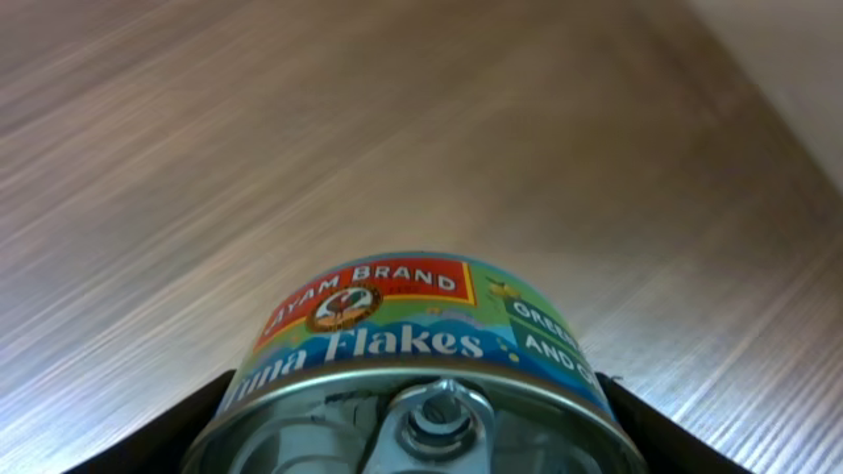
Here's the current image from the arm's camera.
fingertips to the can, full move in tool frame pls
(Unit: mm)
0 to the left, 28 up and 25 back

